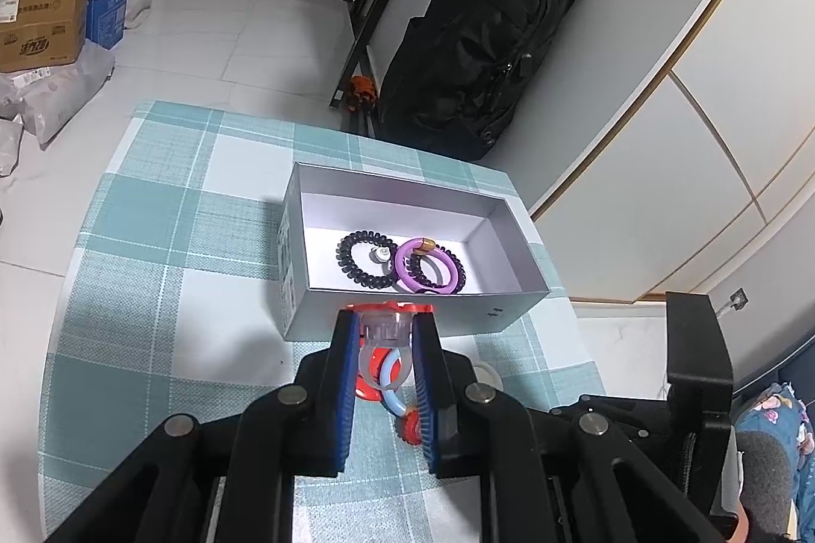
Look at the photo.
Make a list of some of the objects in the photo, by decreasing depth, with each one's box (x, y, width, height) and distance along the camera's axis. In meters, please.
- black spiral hair tie: [405, 244, 61, 50], 0.296 m
- purple hair tie: [393, 238, 66, 57], 0.277 m
- black spiral hair tie: [336, 231, 62, 59], 0.275 m
- grey open box: [278, 163, 271, 178], 0.267 m

